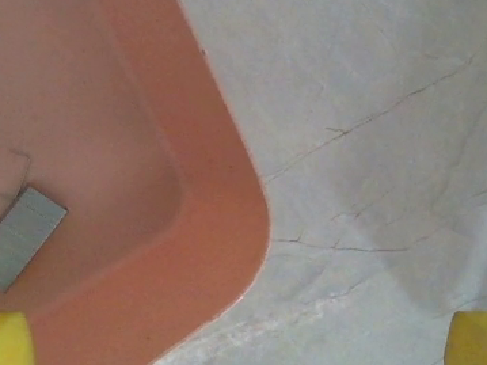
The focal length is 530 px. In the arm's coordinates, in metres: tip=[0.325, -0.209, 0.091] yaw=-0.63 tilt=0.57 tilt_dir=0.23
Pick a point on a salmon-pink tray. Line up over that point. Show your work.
Salmon-pink tray: at (202, 178)
Going straight down, the gripper lands at: (165, 269)
Offset right in the picture ≈ 0.014 m
Offset up in the picture ≈ 0.022 m
Picture right, in the arm's axes = (cos(yaw), sin(yaw)) = (cos(-0.63), sin(-0.63)) = (0.808, -0.589)
Picture up, in the arm's axes = (-sin(yaw), cos(yaw)) = (0.589, 0.808)
Move = offset right × picture right + offset up × picture up = 0.014 × (0.808, -0.589) + 0.022 × (0.589, 0.808) = (0.024, 0.010) m
New position = tip + move = (0.325, -0.209) + (0.024, 0.010) = (0.349, -0.199) m
Distance to move = √(0.024² + 0.010²) = 0.026 m
Lined up before moving (within 0.02 m)? 0.026 ≥ 0.02, so no
